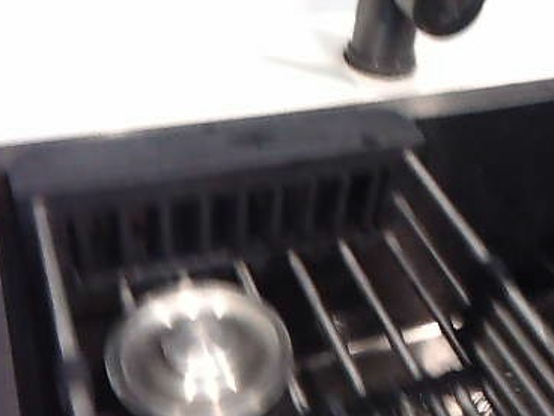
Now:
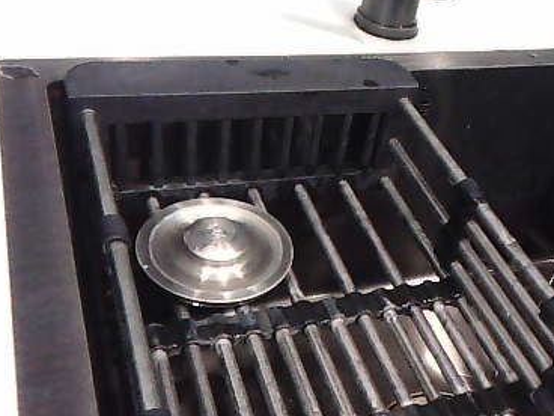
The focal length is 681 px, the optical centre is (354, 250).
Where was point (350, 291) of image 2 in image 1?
[361, 394]
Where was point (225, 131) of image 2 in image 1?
[204, 211]
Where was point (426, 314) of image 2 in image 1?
[450, 408]
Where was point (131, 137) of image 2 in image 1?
[94, 221]
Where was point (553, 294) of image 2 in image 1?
out of view
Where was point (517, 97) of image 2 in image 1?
[531, 133]
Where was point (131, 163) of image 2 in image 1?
[98, 254]
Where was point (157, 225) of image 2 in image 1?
[130, 335]
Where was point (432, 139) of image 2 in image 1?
[445, 205]
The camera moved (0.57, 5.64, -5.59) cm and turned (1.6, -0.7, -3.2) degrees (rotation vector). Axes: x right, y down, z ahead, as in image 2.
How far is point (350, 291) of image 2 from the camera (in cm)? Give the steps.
In image 1: (361, 394)
Lens distortion: small
Corrected for the turn = (361, 394) rotated by (-1.6, 0.7, 3.2) degrees = (361, 414)
Parallax in y = 414 − 291 = 123 px
Pixels from centre = 414 − 250 = 164 px
Depth = (focal length × move down − pixels from centre × move ahead) / parallax = (681 × 5.64 − 164 × (-5.59)) / 123 = (3840.84 − (-916.76)) / 123 = 4757.6 / 123 = 38.7 cm
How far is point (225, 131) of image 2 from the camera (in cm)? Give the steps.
In image 1: (204, 211)
Lens distortion: small
Corrected for the turn = (204, 211) rotated by (-1.6, 0.7, 3.2) degrees = (215, 222)
Parallax in y = 222 − 131 = 91 px
Pixels from centre = 222 − 250 = -28 px
Depth = (focal length × move down − pixels from centre × move ahead) / parallax = (681 × 5.64 − (-28) × (-5.59)) / 91 = (3840.84 − 156.52) / 91 = 3684.32 / 91 = 40.5 cm
